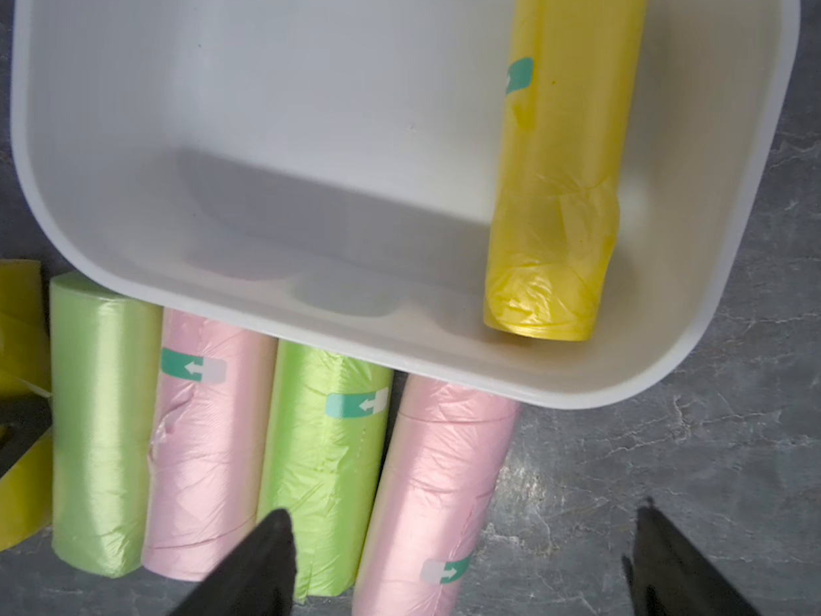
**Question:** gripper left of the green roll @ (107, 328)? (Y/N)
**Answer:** N

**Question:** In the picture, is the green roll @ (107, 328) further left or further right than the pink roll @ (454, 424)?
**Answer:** Left

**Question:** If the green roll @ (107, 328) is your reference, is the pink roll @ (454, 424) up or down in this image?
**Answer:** Down

